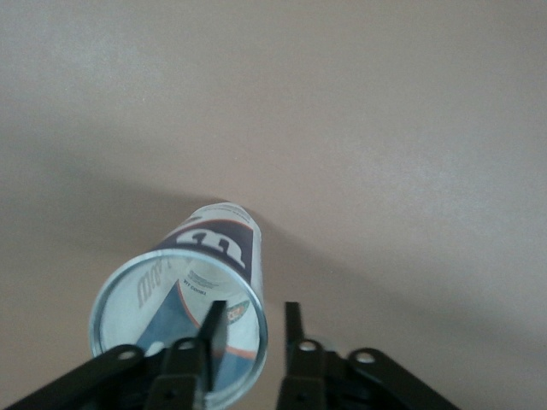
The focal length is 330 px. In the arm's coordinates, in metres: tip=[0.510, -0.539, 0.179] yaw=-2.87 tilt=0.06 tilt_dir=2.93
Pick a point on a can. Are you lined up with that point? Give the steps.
Can: at (152, 303)
Spot straight below the gripper: (255, 333)
Offset right in the picture ≈ -0.060 m
Offset up in the picture ≈ 0.006 m
Picture right, in the arm's axes = (cos(yaw), sin(yaw)) = (cos(-2.87), sin(-2.87)) = (-0.963, -0.268)
Picture up, in the arm's axes = (-sin(yaw), cos(yaw)) = (0.268, -0.963)
Move = offset right × picture right + offset up × picture up = -0.060 × (-0.963, -0.268) + 0.006 × (0.268, -0.963) = (0.059, 0.010) m
New position = tip + move = (0.510, -0.539) + (0.059, 0.010) = (0.569, -0.529) m
Distance to move = √(0.059² + 0.010²) = 0.060 m
Lined up (within 0.02 m)? 0.060 ≥ 0.02, so no
